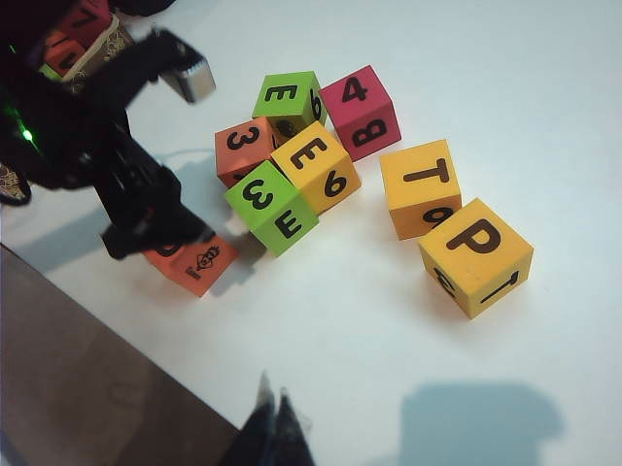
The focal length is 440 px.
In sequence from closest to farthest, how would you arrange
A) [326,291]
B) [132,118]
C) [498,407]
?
[498,407], [326,291], [132,118]

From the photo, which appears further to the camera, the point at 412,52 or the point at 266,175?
the point at 412,52

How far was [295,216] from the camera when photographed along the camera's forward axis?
14.41 inches

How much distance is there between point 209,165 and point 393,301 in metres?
0.248

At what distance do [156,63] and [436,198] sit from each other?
7.81 inches

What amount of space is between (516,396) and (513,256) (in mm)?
90

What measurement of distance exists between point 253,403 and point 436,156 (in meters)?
0.229

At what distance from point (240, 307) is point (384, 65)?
10.98 inches

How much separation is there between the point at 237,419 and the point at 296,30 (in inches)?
16.69

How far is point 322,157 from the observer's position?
1.170 feet

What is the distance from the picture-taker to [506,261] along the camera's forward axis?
272 mm

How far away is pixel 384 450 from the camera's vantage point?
0.291 meters

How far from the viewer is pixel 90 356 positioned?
4.566ft

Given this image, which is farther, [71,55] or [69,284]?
[71,55]

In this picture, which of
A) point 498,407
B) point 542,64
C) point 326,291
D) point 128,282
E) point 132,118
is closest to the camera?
point 498,407

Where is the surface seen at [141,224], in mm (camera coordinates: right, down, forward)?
(-108, -4, 274)

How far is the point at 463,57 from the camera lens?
42.1 centimetres

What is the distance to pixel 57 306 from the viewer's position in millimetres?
1535

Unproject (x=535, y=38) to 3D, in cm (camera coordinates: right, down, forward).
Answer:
(19.9, -17.6, 40.4)

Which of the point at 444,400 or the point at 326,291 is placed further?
the point at 326,291

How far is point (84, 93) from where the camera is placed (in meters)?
0.262

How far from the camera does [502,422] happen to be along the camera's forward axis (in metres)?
0.277

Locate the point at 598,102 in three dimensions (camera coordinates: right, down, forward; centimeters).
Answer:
(22.5, -10.4, 35.5)
